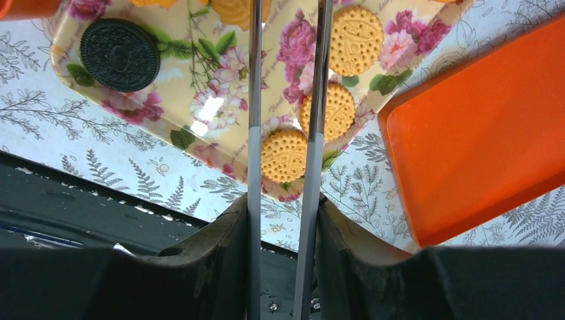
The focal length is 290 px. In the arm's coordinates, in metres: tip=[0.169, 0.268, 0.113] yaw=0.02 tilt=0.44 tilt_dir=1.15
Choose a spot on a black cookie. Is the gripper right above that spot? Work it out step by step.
Black cookie: at (120, 59)
Where the gripper would land: (283, 198)
Error right in the picture ~ -0.091 m
Error up in the picture ~ 0.060 m
Picture right, in the arm's axes = (cos(yaw), sin(yaw)) = (cos(0.02), sin(0.02)) = (1.000, 0.020)
Picture up, in the arm's axes = (-sin(yaw), cos(yaw)) = (-0.020, 1.000)
Move = error right * picture right + error up * picture up = -0.091 * (1.000, 0.020) + 0.060 * (-0.020, 1.000) = (-0.092, 0.058) m
Target = tip + move = (0.169, 0.268) + (-0.092, 0.058) = (0.077, 0.326) m
Length of the move = sqrt((-0.092)**2 + 0.058**2) = 0.109 m
Lined up (within 0.02 m)? 0.109 >= 0.02, so no
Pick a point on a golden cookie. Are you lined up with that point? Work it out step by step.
Golden cookie: at (283, 149)
Where the gripper would land: (283, 198)
Error right in the picture ~ 0.018 m
Error up in the picture ~ -0.017 m (measured in the arm's xy plane; from this camera angle, the point appears above the landing spot)
Picture right, in the arm's axes = (cos(yaw), sin(yaw)) = (cos(0.02), sin(0.02)) = (1.000, 0.020)
Picture up, in the arm's axes = (-sin(yaw), cos(yaw)) = (-0.020, 1.000)
Move = error right * picture right + error up * picture up = 0.018 * (1.000, 0.020) + (-0.017) * (-0.020, 1.000) = (0.018, -0.017) m
Target = tip + move = (0.169, 0.268) + (0.018, -0.017) = (0.187, 0.251) m
Length of the move = sqrt(0.018**2 + (-0.017)**2) = 0.025 m
Lined up (within 0.02 m)? 0.025 >= 0.02, so no
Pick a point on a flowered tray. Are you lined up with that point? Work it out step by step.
Flowered tray: at (191, 108)
Where the gripper would land: (283, 198)
Error right in the picture ~ -0.053 m
Error up in the picture ~ 0.020 m
Picture right, in the arm's axes = (cos(yaw), sin(yaw)) = (cos(0.02), sin(0.02)) = (1.000, 0.020)
Picture up, in the arm's axes = (-sin(yaw), cos(yaw)) = (-0.020, 1.000)
Move = error right * picture right + error up * picture up = -0.053 * (1.000, 0.020) + 0.020 * (-0.020, 1.000) = (-0.053, 0.019) m
Target = tip + move = (0.169, 0.268) + (-0.053, 0.019) = (0.116, 0.287) m
Length of the move = sqrt((-0.053)**2 + 0.019**2) = 0.056 m
Lined up (within 0.02 m)? 0.056 >= 0.02, so no
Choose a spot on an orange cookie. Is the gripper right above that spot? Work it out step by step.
Orange cookie: at (340, 103)
Where the gripper would land: (283, 198)
Error right in the picture ~ 0.064 m
Error up in the picture ~ 0.019 m
Picture right, in the arm's axes = (cos(yaw), sin(yaw)) = (cos(0.02), sin(0.02)) = (1.000, 0.020)
Picture up, in the arm's axes = (-sin(yaw), cos(yaw)) = (-0.020, 1.000)
Move = error right * picture right + error up * picture up = 0.064 * (1.000, 0.020) + 0.019 * (-0.020, 1.000) = (0.064, 0.020) m
Target = tip + move = (0.169, 0.268) + (0.064, 0.020) = (0.233, 0.288) m
Length of the move = sqrt(0.064**2 + 0.020**2) = 0.067 m
Lined up (within 0.02 m)? 0.067 >= 0.02, so no
